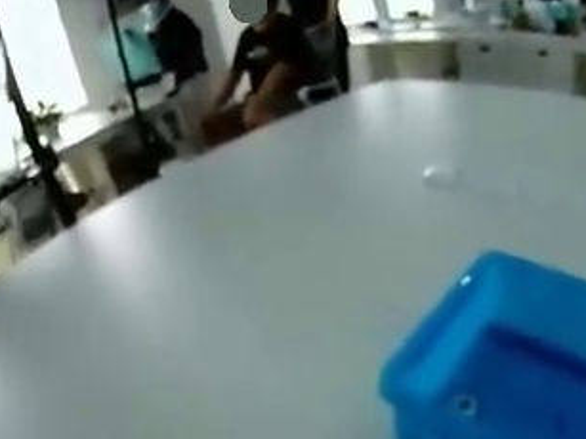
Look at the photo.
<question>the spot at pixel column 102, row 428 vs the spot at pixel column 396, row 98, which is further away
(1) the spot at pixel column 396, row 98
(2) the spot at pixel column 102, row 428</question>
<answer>1</answer>
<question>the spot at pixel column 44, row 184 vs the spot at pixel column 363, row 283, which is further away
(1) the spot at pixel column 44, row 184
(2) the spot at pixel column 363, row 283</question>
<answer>1</answer>
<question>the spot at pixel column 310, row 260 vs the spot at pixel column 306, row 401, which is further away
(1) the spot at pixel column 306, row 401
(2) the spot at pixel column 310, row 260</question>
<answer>2</answer>
